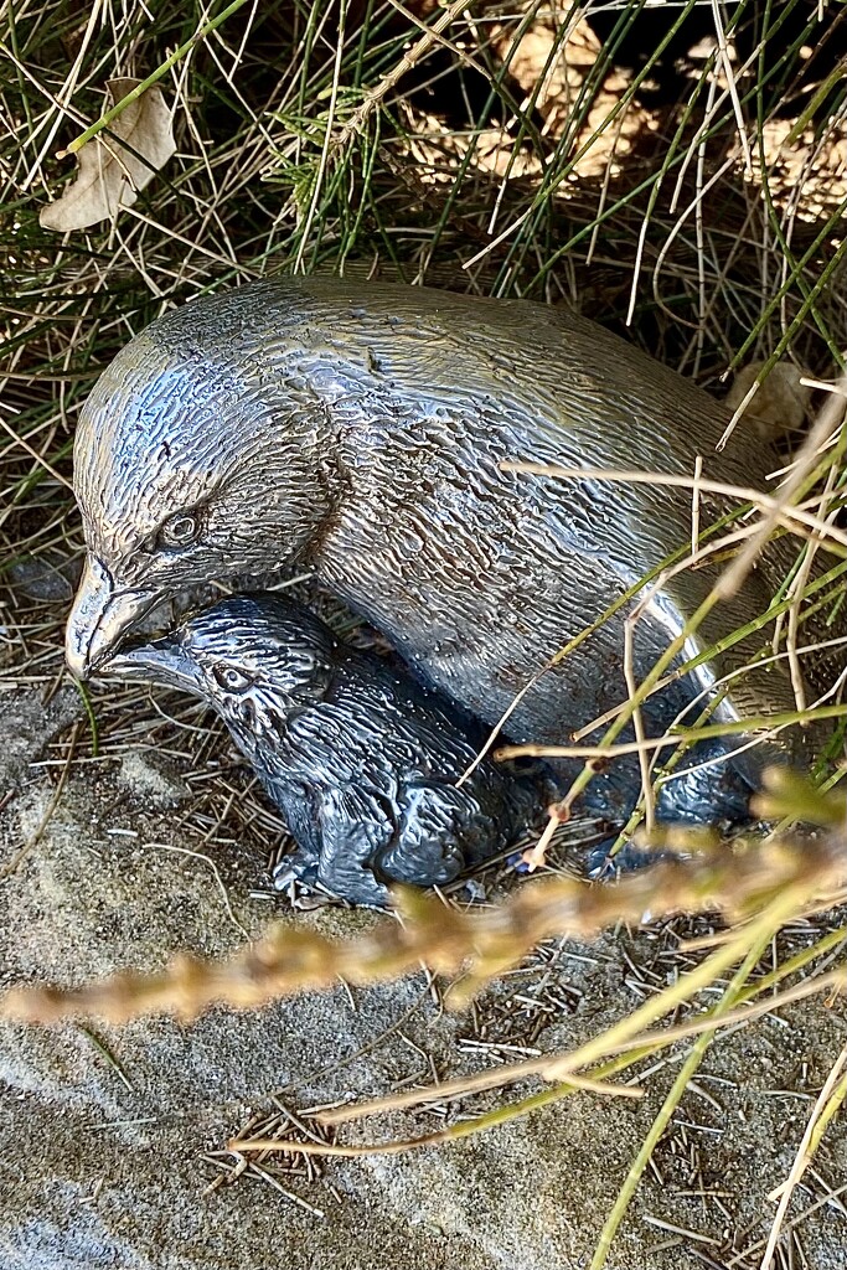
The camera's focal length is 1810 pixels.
* **the dead brown leaf at pixel x=115, y=161 real width (mm):** 27
* **3D dist the bronze penguin sculpture at pixel x=412, y=485 to the dead brown leaf at pixel x=115, y=161 (mm):** 180
* **length (the dead brown leaf at pixel x=115, y=161) (mm):** 63
